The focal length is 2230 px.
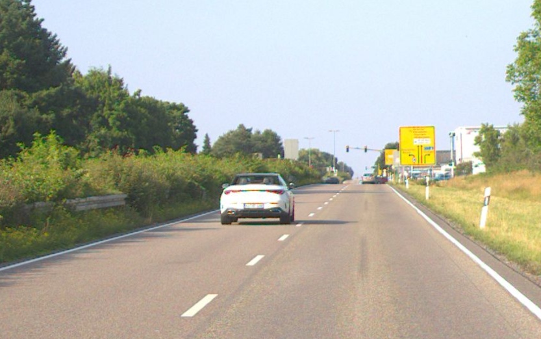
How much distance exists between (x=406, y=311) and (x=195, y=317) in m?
2.40

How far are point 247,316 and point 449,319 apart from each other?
202 centimetres

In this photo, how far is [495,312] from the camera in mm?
23008

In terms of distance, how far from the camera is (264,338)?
1968 centimetres

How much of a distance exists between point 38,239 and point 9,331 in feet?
57.3

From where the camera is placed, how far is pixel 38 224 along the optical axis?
42.6 m

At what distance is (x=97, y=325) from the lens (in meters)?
21.2

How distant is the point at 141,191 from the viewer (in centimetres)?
6065

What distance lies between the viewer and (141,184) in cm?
6197

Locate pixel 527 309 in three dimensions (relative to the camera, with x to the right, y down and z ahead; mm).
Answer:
(2755, 1487, 23768)

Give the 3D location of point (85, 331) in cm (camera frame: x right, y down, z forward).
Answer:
(-168, 146, 2033)

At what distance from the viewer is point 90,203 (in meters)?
49.3

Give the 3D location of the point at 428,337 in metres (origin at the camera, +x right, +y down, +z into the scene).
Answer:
(1.41, 1.48, 19.79)

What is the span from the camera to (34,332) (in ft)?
66.5

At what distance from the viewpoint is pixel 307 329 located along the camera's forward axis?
20579mm
